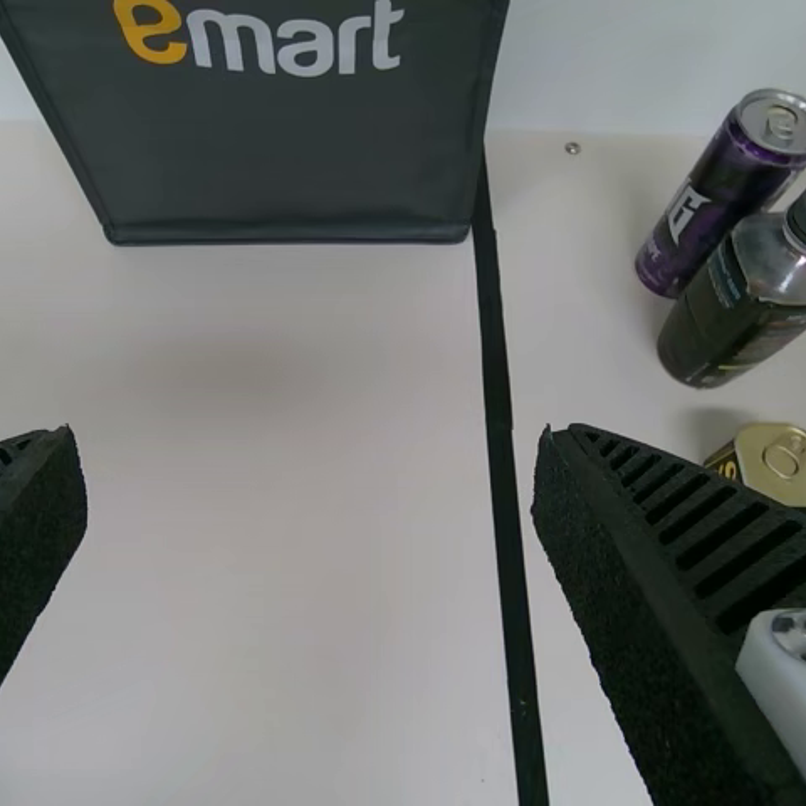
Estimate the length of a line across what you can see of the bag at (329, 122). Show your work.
Actual span ≈ 27.8 cm
Edge pixels: (47, 122), (484, 122)
Span in the image = 484 - 47 = 437 px
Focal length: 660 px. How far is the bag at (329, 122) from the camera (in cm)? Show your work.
Depth = focal length * actual span / span in the image = 660 * 27.8 / 437 = 42.0 cm
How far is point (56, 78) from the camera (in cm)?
38.0
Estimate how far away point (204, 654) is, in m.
0.40
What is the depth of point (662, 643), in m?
0.07
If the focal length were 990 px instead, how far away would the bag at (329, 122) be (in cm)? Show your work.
Depth = focal length * actual span / span in the image = 990 * 27.8 / 437 = 63.0 cm
